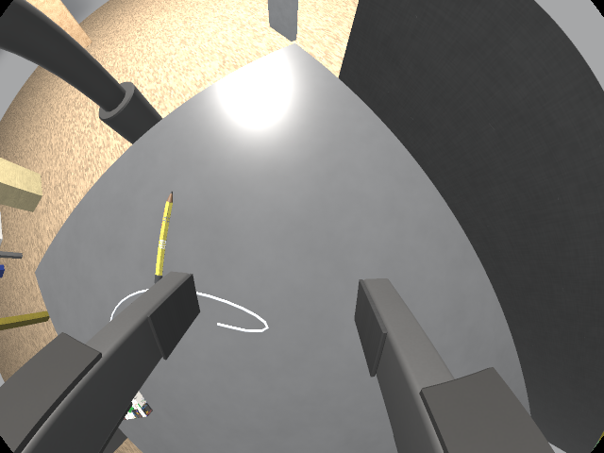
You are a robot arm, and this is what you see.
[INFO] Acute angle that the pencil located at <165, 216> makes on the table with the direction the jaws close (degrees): 84
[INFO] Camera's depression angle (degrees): 82
